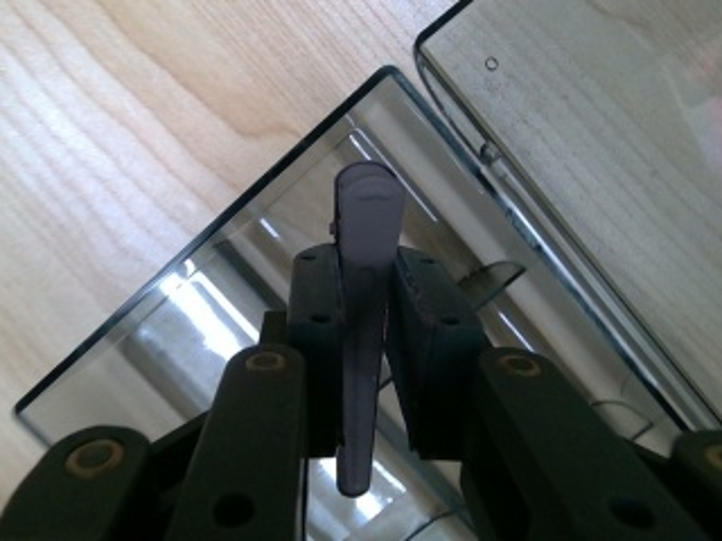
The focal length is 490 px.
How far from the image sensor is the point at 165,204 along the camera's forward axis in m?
0.151

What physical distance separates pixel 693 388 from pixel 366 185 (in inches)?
5.78

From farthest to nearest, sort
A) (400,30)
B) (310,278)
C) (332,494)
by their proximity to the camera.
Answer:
(332,494)
(400,30)
(310,278)

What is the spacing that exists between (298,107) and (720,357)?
159 millimetres

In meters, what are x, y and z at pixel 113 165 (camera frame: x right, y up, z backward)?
(-0.077, 0.033, -0.148)

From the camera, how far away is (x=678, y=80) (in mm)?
153

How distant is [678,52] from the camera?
152mm

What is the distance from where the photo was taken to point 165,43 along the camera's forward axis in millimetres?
143

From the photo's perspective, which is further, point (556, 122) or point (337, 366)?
point (556, 122)

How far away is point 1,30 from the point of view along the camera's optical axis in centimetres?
13.9

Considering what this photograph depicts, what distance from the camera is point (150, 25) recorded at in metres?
0.142

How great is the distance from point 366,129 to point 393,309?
0.240ft

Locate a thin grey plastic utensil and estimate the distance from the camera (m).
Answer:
(366,208), 0.090 m

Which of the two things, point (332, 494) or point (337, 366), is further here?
point (332, 494)

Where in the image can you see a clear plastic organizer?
[127, 339]

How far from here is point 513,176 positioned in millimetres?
109

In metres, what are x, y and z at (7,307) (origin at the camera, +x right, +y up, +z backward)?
(-0.117, -0.012, -0.153)

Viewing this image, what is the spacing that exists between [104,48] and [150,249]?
0.062 metres

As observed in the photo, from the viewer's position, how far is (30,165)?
14.6 cm
